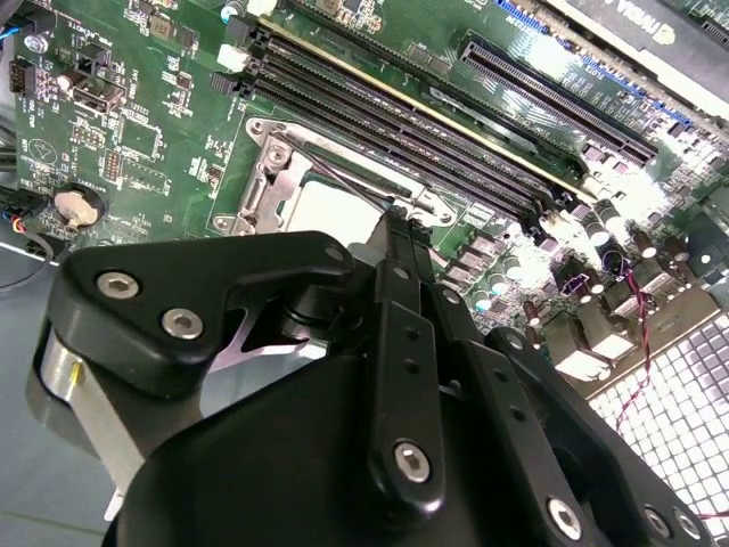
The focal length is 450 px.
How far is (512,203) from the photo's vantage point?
8.03 inches

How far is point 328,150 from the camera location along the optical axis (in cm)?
19.4

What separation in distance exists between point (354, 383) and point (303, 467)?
22mm

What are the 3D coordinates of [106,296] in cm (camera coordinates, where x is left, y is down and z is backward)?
(4.0, 0.4, -6.9)

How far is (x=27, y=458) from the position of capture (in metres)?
0.18

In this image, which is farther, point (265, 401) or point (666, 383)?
point (666, 383)

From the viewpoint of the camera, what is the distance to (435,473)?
6.3 centimetres

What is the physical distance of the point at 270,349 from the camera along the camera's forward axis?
0.345 ft

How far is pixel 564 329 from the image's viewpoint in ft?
0.80

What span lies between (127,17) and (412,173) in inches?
4.93

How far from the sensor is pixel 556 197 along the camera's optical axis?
0.19 m

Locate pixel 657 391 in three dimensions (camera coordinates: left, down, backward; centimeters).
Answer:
(-15.9, 6.5, -24.1)

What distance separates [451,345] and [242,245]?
0.05 m

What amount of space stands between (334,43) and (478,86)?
61mm

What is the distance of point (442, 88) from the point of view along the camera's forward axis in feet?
0.55

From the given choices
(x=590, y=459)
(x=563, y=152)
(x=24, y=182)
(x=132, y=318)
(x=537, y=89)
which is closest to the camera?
(x=132, y=318)

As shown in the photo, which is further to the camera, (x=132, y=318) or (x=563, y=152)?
(x=563, y=152)

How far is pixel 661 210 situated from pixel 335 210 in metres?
0.15

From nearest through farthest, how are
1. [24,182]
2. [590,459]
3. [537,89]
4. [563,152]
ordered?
[590,459], [537,89], [563,152], [24,182]

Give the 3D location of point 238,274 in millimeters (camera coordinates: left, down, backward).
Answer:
(24, 1, -89)

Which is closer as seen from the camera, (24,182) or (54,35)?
(54,35)

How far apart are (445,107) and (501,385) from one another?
106 millimetres

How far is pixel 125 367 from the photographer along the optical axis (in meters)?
0.07
